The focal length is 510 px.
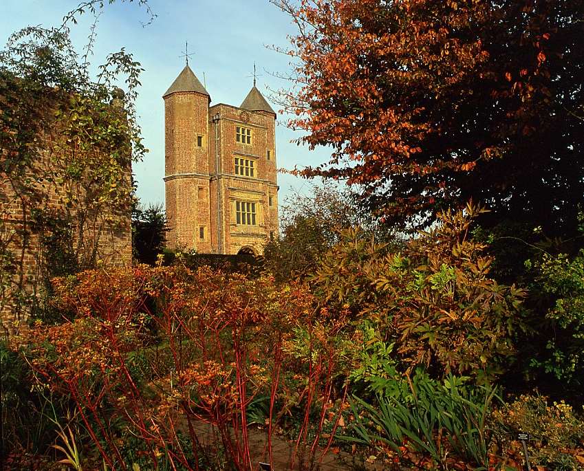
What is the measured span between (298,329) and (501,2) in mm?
5948

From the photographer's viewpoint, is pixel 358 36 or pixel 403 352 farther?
pixel 358 36

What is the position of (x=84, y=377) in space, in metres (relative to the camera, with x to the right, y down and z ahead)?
(-1.48, 1.01, 3.64)

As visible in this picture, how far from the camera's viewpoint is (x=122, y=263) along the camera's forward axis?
367 inches

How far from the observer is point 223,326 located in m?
3.39

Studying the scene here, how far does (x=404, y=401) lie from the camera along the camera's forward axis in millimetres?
4551

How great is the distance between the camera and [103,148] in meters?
8.95

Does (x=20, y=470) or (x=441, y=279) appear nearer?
(x=20, y=470)

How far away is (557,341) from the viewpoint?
4738mm

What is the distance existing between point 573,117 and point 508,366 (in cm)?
451

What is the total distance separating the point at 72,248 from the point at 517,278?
683 centimetres

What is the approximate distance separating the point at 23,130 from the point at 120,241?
97.6 inches

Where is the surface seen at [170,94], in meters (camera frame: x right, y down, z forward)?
(-7.33, -8.49, 30.66)

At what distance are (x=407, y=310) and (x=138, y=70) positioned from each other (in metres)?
6.82

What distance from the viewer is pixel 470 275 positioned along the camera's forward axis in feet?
16.5

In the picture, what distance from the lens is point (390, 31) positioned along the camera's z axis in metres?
8.49

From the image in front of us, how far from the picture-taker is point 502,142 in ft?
26.0

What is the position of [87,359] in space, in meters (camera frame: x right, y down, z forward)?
(-1.18, 0.72, 2.94)

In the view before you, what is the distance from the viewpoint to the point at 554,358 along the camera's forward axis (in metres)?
4.72

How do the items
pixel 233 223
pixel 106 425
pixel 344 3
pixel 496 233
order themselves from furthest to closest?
1. pixel 233 223
2. pixel 344 3
3. pixel 496 233
4. pixel 106 425

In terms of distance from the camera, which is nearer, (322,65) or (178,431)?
(178,431)

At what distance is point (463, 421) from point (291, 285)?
2254mm

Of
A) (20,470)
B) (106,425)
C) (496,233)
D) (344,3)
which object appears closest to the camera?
(20,470)
